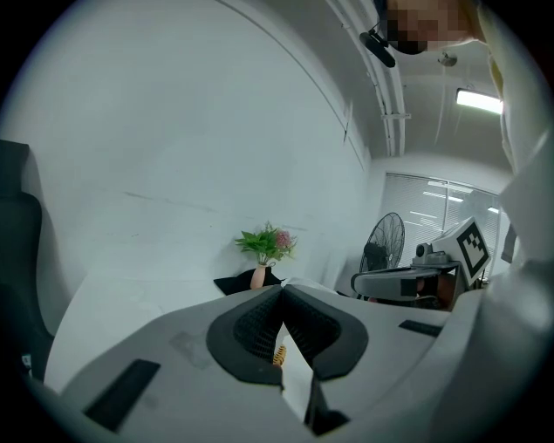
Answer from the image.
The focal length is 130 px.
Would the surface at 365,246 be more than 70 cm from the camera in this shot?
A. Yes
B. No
A.

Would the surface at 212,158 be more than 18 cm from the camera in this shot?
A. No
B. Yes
B.

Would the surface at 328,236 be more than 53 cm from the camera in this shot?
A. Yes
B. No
A.

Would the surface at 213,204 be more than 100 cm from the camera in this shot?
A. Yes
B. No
B.

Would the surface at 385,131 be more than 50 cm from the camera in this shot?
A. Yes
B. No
A.

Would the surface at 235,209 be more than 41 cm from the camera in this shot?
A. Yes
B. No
A.

